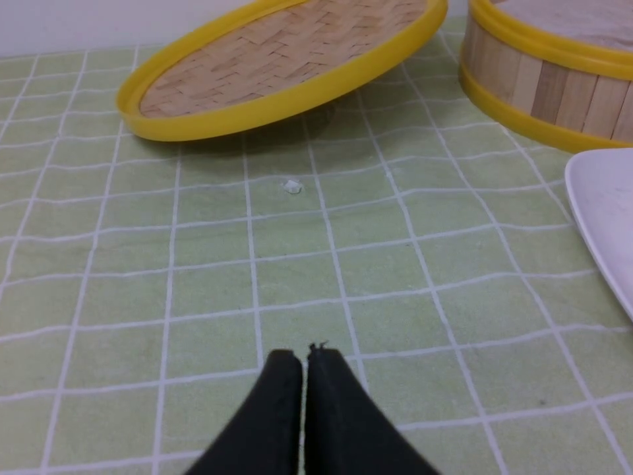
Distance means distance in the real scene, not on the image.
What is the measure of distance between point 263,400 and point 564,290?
26.5 cm

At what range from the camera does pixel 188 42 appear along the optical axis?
54.7cm

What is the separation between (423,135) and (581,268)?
0.513 feet

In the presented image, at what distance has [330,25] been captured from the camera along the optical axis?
51.2 cm

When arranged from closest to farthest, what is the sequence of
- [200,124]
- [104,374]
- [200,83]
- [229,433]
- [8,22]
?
1. [229,433]
2. [104,374]
3. [200,124]
4. [200,83]
5. [8,22]

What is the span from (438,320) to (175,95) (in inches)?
11.61

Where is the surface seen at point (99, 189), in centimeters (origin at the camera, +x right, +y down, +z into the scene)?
(-14.9, -3.3, 40.3)

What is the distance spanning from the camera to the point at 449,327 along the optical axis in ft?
0.995

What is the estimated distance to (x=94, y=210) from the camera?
385 millimetres

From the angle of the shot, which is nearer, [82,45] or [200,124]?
[200,124]

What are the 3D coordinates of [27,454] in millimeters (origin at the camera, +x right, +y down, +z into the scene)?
(-126, 95, 254)

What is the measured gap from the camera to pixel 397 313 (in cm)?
31.1

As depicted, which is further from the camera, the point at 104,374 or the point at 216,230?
the point at 216,230

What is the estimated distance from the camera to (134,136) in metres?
0.455

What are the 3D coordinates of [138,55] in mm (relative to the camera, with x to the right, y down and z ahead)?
(-171, -175, 567)

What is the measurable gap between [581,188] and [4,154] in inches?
15.73

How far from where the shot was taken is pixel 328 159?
1.383 ft

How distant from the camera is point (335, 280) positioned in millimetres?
331

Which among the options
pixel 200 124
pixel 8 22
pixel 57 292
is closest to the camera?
pixel 57 292

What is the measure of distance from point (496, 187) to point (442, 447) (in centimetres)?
19.3

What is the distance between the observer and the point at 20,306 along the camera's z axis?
32.1 centimetres

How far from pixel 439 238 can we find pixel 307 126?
0.156 m

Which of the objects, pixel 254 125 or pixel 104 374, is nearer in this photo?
pixel 104 374
